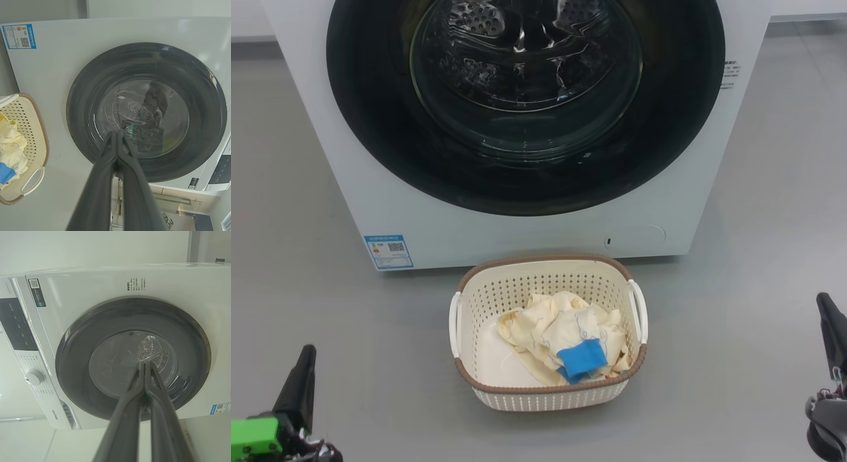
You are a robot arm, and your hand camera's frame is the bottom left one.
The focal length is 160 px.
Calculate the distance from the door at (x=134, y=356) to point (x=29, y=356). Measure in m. 0.312 meters
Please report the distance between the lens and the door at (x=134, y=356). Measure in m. 0.538 meters
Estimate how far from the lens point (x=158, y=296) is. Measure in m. 0.401 meters
